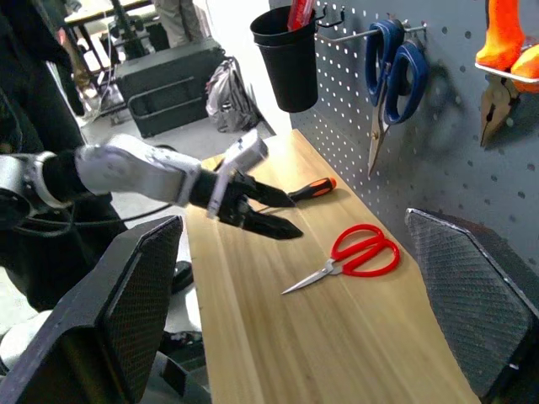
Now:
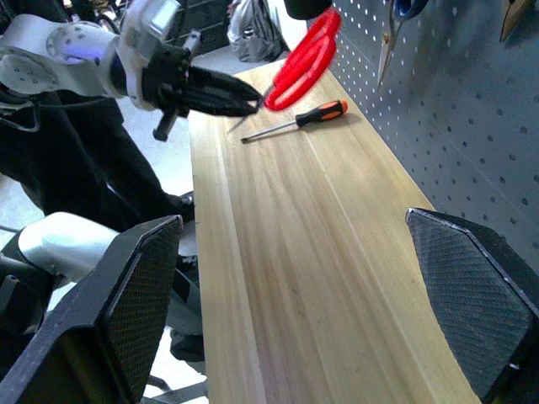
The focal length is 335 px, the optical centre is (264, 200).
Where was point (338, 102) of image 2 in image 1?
[327, 179]
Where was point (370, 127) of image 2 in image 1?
[360, 203]
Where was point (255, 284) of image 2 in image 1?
[269, 375]
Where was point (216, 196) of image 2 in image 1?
[217, 280]
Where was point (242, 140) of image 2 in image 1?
hidden
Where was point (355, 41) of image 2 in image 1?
[340, 127]
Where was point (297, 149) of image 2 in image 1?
hidden
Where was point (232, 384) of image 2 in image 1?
out of view
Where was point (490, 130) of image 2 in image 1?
[481, 215]
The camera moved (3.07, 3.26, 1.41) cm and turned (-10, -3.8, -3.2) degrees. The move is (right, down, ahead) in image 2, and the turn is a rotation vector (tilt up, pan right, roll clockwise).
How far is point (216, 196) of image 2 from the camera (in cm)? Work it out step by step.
In image 1: (217, 280)
Lens distortion: small
With the camera's turn undone = (217, 280) rotated by (10, 3.8, 3.2) degrees = (238, 218)
Shift in x = 238 - 216 = 22 px
Pixels from centre = 238 - 264 = -26 px
Depth = (focal length * move right - pixels from centre * move ahead) / shift = (335 * 3.07 - (-26) * 1.41) / 22 = (1028.45 - (-36.66)) / 22 = 1065.11 / 22 = 48.4 cm
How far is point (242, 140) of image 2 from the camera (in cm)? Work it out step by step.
In image 1: hidden, so can't triangulate
Depth ~ 55.1 cm
